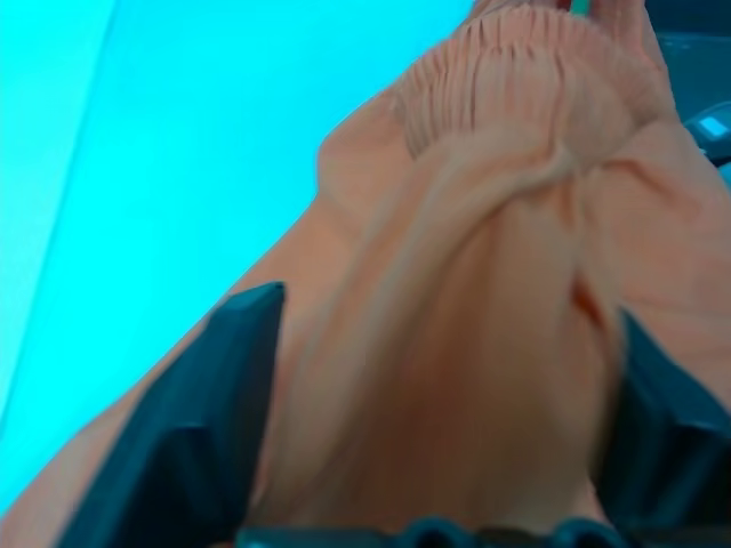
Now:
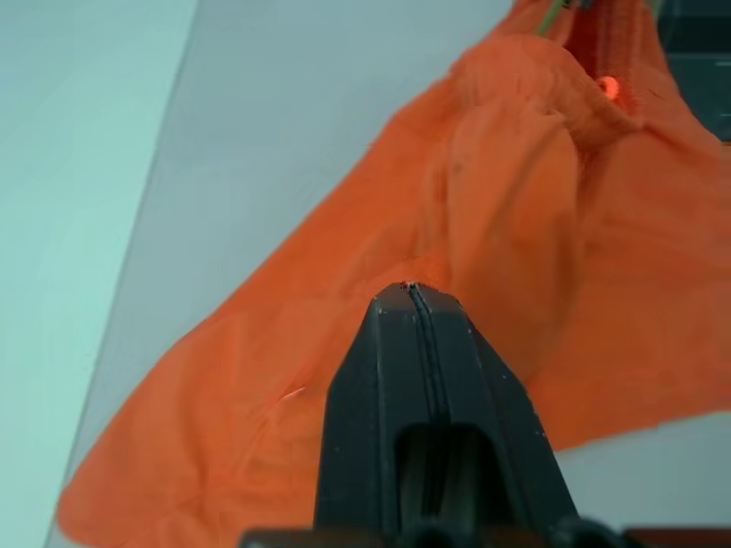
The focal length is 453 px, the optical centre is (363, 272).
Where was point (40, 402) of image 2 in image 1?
out of view
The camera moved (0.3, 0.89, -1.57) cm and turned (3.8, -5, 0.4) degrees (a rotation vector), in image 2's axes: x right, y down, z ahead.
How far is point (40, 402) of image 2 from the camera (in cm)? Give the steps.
Match in image 1: out of view, so can't triangulate
Estimated depth ≈ 31.8 cm
